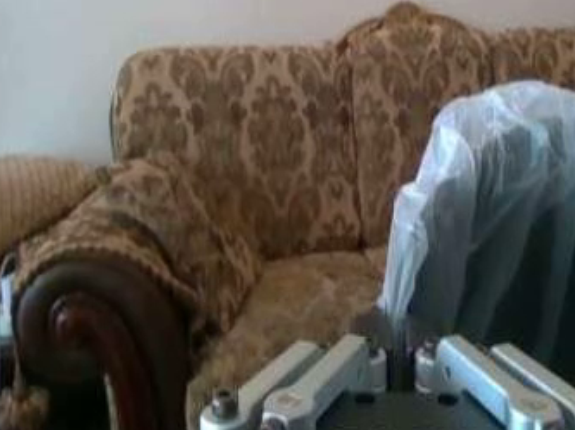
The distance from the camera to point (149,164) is 1.45 m.
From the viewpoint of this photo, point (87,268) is 1.24 m away.
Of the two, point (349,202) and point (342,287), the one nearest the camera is point (342,287).
